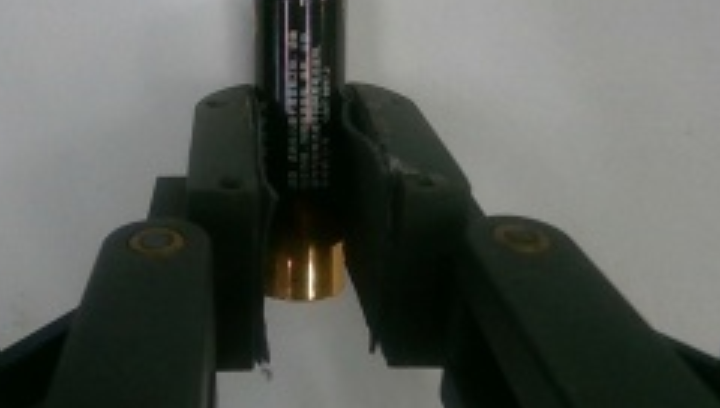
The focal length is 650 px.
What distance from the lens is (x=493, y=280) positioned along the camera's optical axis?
0.070 metres

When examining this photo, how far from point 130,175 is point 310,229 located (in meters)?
0.036

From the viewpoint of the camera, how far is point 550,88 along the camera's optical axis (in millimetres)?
115

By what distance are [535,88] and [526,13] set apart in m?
0.013

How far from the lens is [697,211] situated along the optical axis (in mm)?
122

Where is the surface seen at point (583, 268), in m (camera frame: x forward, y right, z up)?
(0.073, 0.023, -0.006)

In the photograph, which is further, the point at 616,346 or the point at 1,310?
the point at 1,310

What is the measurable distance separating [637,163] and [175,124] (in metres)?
0.079

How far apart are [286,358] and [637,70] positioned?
0.077 m

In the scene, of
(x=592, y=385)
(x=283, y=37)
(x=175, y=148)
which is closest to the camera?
(x=592, y=385)

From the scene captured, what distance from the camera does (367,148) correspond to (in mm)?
84

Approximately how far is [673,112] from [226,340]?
8.6cm

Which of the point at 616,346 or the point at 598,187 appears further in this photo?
the point at 598,187

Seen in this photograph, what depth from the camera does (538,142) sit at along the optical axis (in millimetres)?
116

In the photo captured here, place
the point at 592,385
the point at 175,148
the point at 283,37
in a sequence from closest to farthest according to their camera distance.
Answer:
the point at 592,385 < the point at 283,37 < the point at 175,148

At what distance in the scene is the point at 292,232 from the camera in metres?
0.094

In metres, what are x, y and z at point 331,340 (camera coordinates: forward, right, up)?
(0.118, -0.006, -0.024)

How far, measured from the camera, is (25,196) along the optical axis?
0.348 feet

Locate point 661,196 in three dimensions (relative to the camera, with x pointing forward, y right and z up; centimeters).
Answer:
(12.1, 5.0, 0.2)

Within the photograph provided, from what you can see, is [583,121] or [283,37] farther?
[583,121]

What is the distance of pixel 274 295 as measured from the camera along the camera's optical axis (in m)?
0.097

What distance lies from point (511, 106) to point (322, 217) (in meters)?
0.041

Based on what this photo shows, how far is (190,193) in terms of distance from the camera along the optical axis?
0.074m
